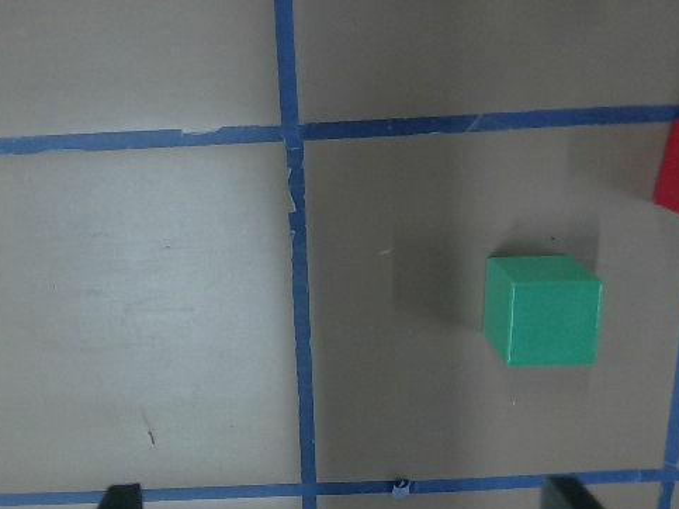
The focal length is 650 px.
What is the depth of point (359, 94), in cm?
36.6
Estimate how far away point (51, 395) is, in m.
0.424
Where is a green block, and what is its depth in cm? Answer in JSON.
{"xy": [543, 300], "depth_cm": 34.8}
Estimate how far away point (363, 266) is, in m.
0.396
